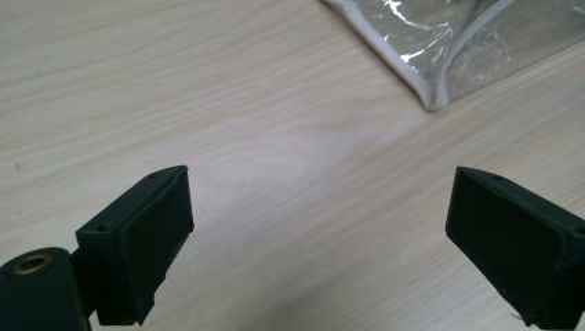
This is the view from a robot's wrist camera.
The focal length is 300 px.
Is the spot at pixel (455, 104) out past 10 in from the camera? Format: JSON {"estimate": false}
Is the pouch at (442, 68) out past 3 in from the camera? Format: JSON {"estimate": true}
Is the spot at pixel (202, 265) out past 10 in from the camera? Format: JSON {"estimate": false}
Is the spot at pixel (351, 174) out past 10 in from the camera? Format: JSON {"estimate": false}
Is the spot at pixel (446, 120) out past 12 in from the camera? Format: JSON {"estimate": false}
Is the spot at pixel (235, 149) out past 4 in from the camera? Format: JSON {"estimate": true}
